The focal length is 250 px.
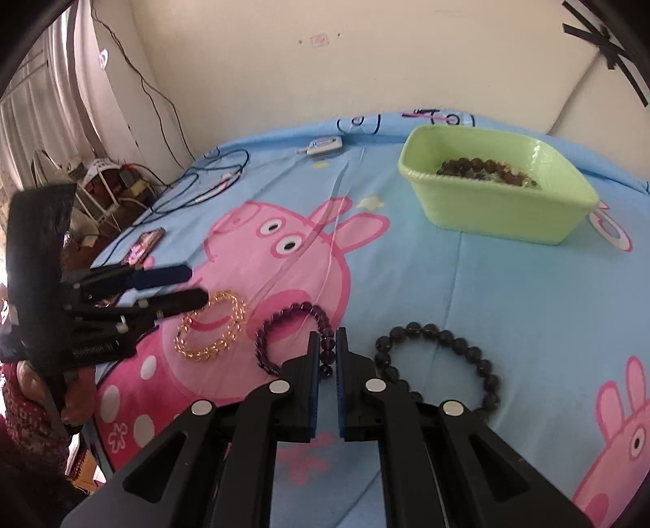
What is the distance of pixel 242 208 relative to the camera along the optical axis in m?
0.307

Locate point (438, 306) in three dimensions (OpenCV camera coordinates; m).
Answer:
(0.069, 0.018, 0.142)

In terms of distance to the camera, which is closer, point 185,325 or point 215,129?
point 185,325

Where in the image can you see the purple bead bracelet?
(293, 313)

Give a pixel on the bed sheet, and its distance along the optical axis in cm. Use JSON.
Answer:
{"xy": [508, 293], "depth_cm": 13.2}

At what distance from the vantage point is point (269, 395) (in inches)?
2.87

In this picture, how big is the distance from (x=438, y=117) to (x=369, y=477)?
1.389 ft

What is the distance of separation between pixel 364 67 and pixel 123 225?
0.757m

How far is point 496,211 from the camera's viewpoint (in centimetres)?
14.4

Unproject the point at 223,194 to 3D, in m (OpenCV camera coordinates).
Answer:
(-0.170, -0.136, 0.372)

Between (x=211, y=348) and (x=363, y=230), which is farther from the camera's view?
(x=363, y=230)

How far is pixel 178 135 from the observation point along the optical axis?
599 millimetres

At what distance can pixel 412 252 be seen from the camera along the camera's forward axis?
0.179 m

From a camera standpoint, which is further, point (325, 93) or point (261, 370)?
point (325, 93)

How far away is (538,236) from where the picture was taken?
0.470 feet

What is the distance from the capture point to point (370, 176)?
11.01 inches

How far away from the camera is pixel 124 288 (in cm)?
15.6

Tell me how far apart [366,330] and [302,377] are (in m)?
0.069

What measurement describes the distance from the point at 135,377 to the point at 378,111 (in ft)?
1.649
